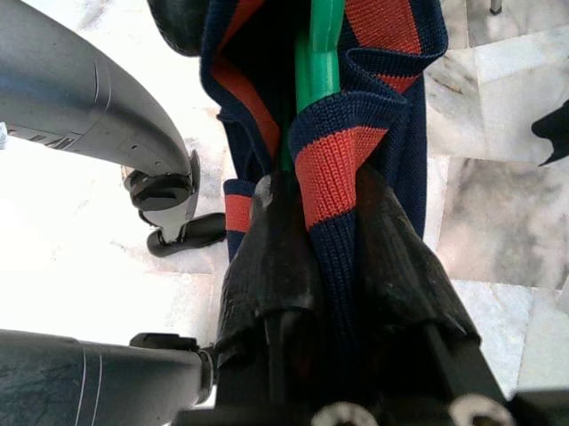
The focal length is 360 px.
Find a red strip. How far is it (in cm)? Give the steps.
Position in the image: (329, 161)
Opposite edges: (327, 137), (355, 197)
Size in pixels = sqrt((355 - 327)^2 + (197 - 137)^2) = 66 px
Physical size: about 1.1 cm
Distance = focal length * physical size / size in pixels = 360 * 1.1 / 66 = 6.0 cm
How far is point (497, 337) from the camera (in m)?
0.757
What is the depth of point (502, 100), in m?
0.926
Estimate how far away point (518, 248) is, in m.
0.813
